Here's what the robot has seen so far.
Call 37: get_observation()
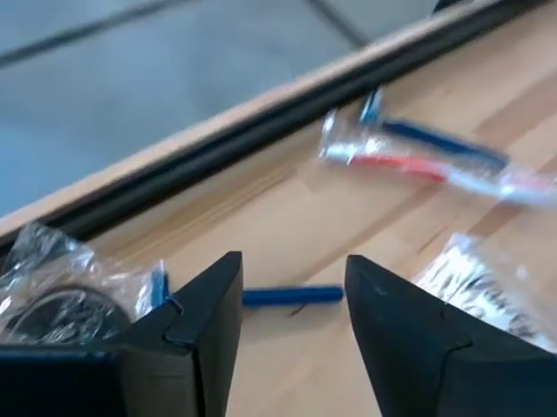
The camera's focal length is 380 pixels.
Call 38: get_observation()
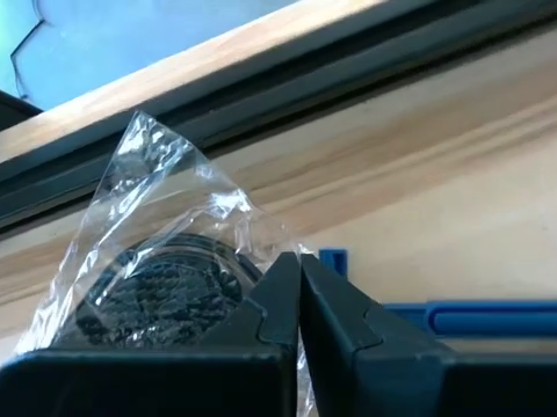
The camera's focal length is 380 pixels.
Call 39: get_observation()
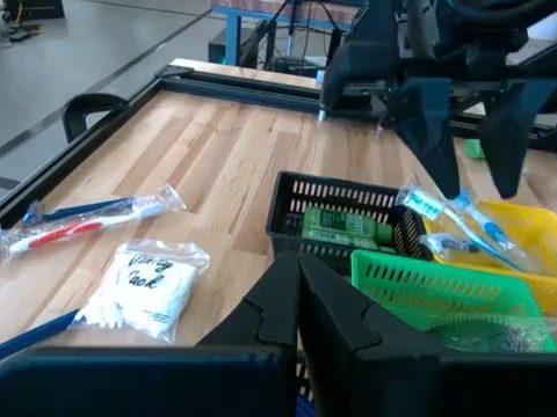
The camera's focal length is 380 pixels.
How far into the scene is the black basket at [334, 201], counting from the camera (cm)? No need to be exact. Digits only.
44
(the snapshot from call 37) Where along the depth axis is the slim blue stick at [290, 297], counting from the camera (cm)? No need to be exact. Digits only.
22
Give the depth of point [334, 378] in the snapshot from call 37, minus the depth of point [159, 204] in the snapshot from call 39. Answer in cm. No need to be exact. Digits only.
-22
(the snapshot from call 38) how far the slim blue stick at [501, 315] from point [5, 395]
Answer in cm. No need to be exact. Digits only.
11
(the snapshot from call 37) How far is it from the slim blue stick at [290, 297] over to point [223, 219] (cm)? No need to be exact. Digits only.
7
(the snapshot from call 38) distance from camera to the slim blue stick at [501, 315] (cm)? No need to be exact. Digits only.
11
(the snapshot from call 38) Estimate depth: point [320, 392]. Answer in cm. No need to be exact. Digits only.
8
